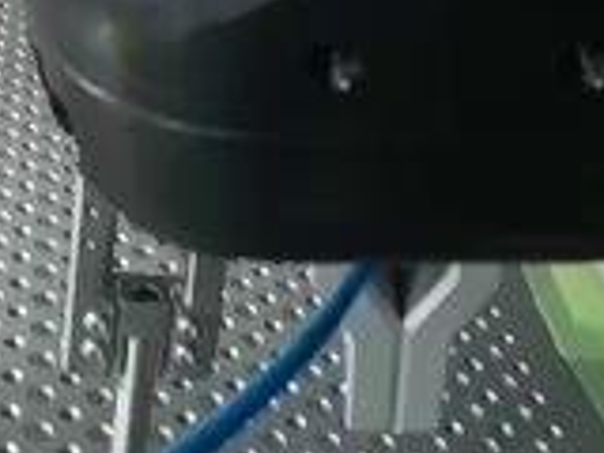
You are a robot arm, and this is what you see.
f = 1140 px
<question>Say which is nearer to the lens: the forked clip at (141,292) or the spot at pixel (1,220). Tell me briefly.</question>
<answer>It looks like the forked clip at (141,292) is nearer.</answer>
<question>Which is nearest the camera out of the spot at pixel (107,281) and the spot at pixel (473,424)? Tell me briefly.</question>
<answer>The spot at pixel (107,281), it seems.</answer>
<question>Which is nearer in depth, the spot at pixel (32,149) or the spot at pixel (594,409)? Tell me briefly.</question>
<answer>That's the spot at pixel (594,409).</answer>
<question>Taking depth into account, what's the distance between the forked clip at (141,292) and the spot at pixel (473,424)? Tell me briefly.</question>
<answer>Roughly 8.5 inches.</answer>
